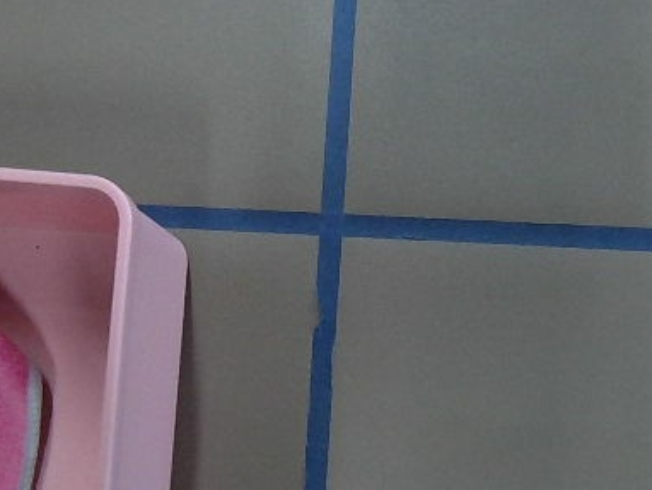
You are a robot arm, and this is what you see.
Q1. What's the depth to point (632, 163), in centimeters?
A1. Point (632, 163) sits about 34.4 centimeters away.

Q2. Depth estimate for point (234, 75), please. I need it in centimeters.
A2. Maybe 36.4 centimeters.

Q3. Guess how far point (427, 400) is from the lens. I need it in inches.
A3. It's roughly 13.5 inches from the lens.

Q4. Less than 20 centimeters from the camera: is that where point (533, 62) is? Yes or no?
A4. No

